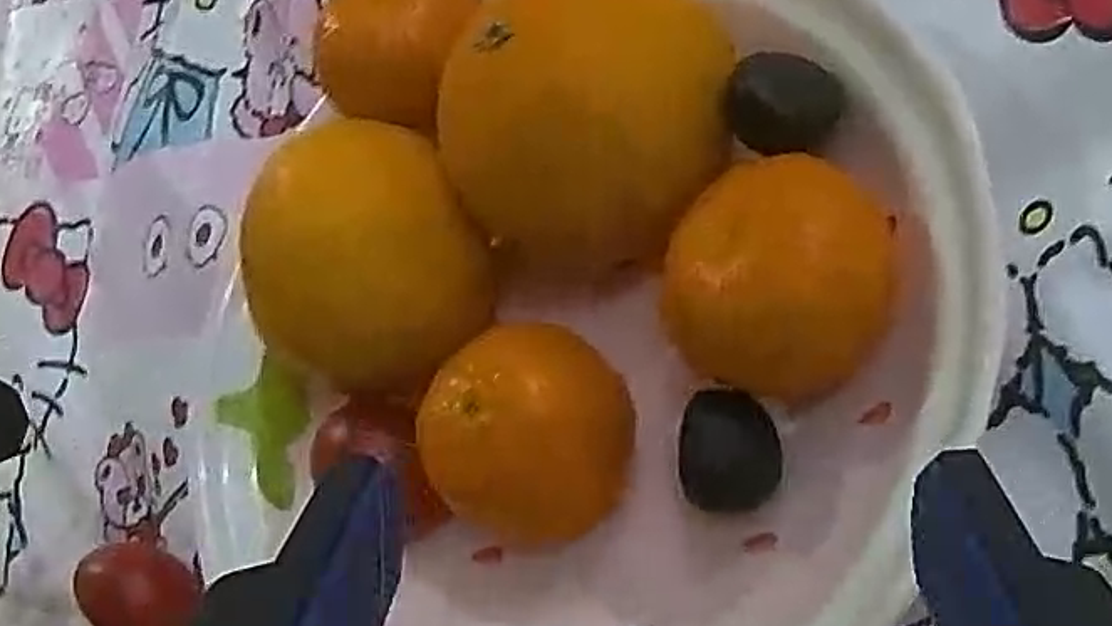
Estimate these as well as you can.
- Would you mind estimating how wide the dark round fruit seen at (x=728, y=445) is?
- ~0.019m
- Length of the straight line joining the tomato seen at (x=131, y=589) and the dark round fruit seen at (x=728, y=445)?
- ~0.170m
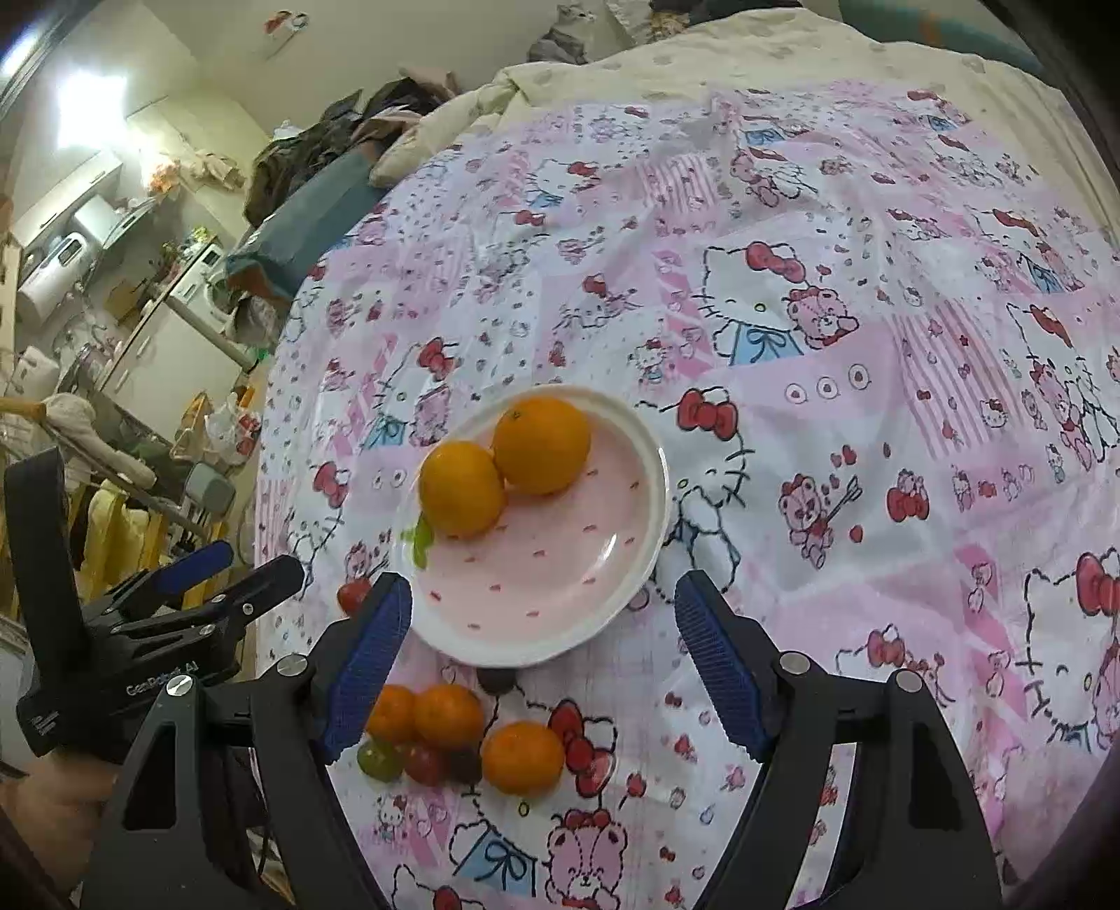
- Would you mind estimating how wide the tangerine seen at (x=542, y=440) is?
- ~0.063m
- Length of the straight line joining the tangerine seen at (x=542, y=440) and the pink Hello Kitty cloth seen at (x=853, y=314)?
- ~0.229m
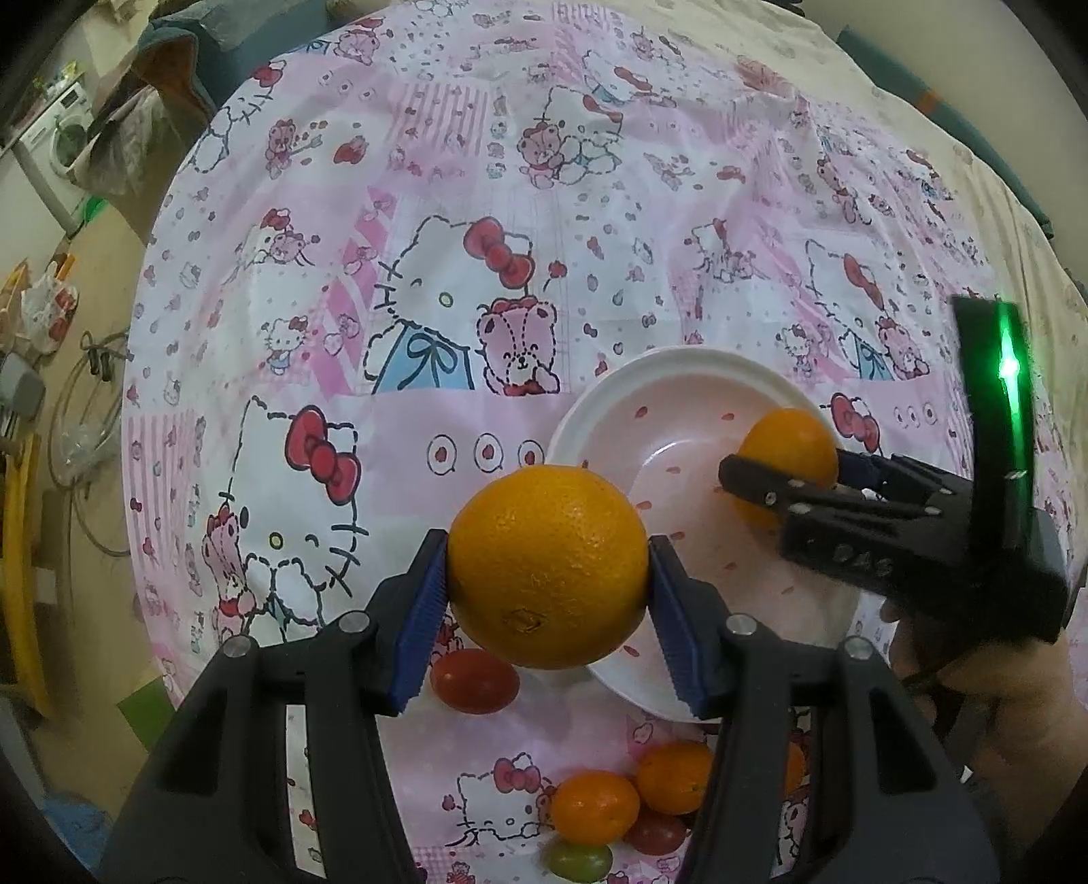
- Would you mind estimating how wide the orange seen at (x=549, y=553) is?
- ~0.053m
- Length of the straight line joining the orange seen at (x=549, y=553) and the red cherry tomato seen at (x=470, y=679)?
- ~0.098m
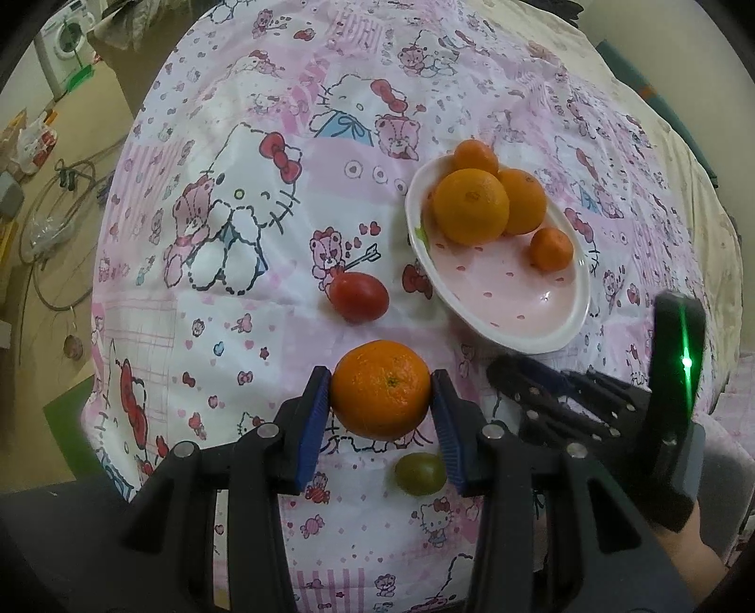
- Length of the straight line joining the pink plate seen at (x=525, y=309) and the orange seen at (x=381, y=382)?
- ~0.182m
